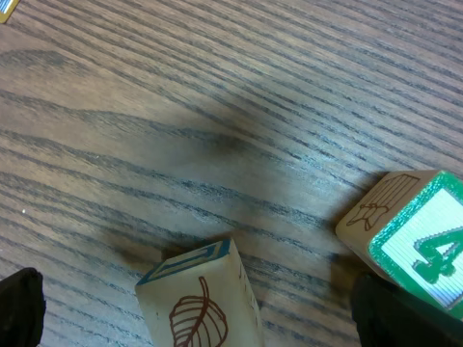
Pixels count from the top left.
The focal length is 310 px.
Of the brown leaf drawing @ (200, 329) or the wooden cube @ (422, 229), which would a right-moving sweep hit last?
[a] the brown leaf drawing
[b] the wooden cube
[b]
Tracing a straight line with your finger from the brown leaf drawing toward the wooden cube @ (422, 229), do you move left or right?
[a] right
[b] left
[a]
